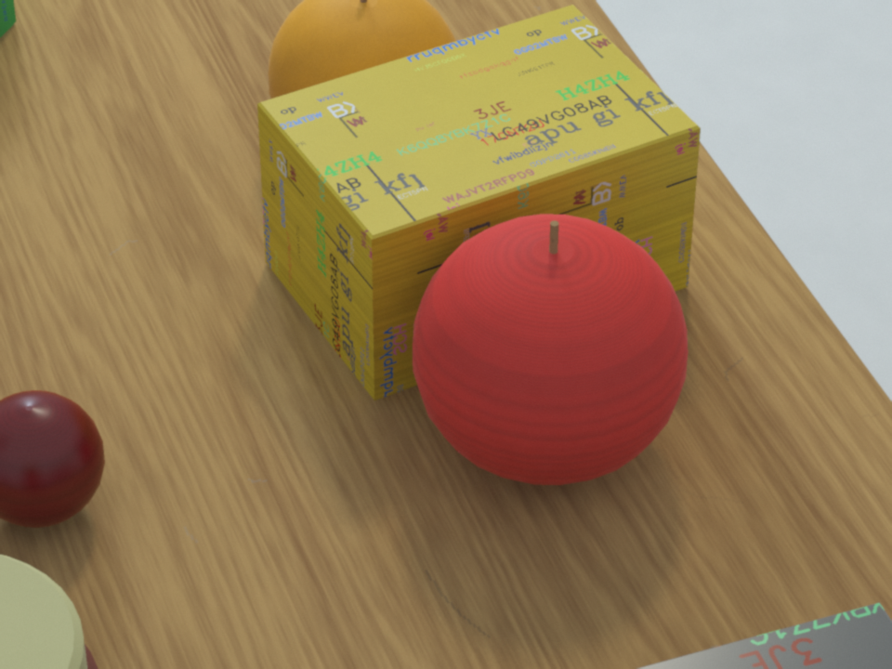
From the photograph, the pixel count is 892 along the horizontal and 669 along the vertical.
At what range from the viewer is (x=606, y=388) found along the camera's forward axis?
770mm

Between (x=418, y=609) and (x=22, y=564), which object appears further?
(x=418, y=609)

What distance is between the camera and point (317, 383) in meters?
0.850

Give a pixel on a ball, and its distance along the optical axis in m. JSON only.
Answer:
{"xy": [46, 458], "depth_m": 0.776}

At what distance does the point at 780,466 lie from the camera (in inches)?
32.39

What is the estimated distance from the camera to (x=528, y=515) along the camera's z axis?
2.647ft

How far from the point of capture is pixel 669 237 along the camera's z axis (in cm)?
86.6

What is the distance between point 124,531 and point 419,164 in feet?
0.464

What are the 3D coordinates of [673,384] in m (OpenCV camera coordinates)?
(0.065, 0.014, 0.788)

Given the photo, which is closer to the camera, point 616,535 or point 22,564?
point 22,564

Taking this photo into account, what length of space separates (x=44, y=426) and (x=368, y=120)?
0.145 meters

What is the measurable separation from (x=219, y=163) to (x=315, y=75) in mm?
60

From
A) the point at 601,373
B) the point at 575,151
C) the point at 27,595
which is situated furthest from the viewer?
the point at 575,151

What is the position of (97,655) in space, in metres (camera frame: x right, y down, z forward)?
(-0.097, 0.090, 0.764)

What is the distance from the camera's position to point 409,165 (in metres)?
0.827

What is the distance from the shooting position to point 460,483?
81.7 cm

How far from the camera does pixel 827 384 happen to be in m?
0.851

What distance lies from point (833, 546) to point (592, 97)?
0.531 feet
